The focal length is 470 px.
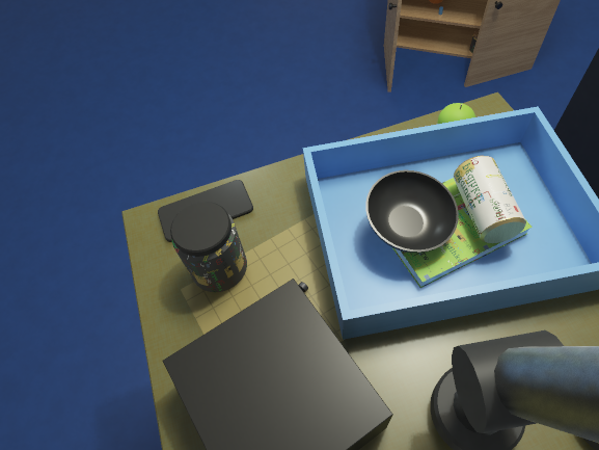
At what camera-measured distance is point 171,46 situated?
244.1cm

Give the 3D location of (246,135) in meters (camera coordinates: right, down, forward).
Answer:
(-0.233, -0.395, 2.058)

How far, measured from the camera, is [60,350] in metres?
1.586

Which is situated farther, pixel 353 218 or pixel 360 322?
pixel 353 218

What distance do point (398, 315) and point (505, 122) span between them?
15.47 inches

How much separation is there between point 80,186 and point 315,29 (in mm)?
1400

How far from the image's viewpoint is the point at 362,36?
2371 millimetres

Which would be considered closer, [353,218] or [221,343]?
[221,343]

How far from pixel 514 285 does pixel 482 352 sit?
196mm

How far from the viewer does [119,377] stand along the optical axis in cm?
152.1

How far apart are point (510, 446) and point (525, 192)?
0.405 metres

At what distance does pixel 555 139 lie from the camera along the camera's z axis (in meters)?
0.731

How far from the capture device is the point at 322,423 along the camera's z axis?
519mm

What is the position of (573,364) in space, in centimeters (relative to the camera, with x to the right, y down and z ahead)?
(18.3, 9.3, 31.0)

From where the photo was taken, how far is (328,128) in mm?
2046

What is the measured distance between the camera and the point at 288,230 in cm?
76.6

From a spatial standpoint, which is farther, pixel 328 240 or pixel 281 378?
pixel 328 240
